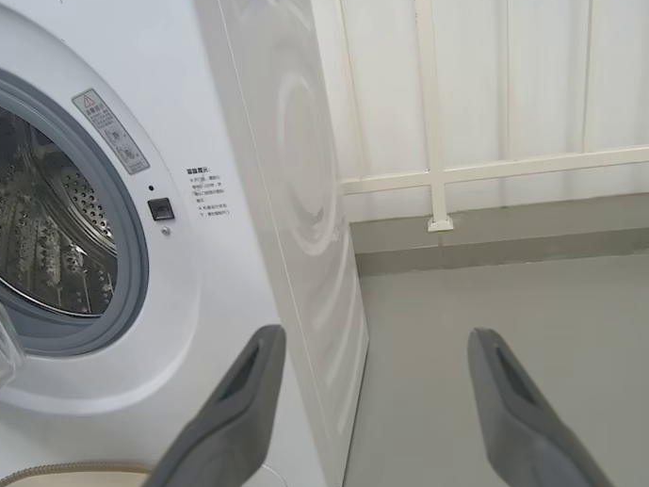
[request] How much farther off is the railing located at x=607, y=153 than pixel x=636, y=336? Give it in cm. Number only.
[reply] 26.4
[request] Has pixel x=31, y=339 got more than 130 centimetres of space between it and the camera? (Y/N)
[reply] N
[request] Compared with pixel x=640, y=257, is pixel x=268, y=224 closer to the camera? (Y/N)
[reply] Y
